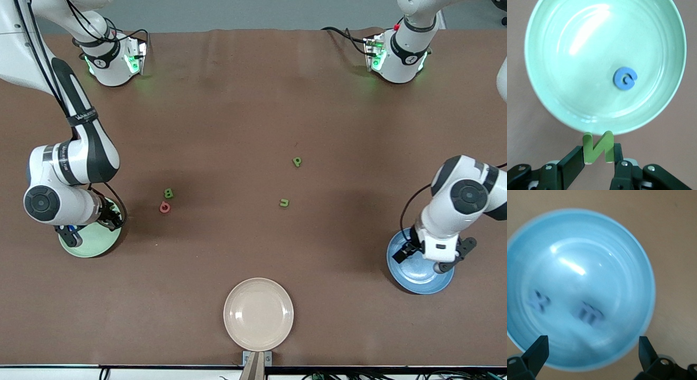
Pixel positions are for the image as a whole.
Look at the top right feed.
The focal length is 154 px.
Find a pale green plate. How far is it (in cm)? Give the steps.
Location: (558, 99)
Opposite edges: (526, 67), (684, 67)
Size in pixels = 684 − 526 = 158 px
Real size ≈ 20.2 cm
Depth = focal length × real size ÷ size in pixels = 154 × 20.2 ÷ 158 = 19.7 cm
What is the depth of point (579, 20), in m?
0.186
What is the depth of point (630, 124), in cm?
22.5
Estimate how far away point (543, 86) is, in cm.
19.2
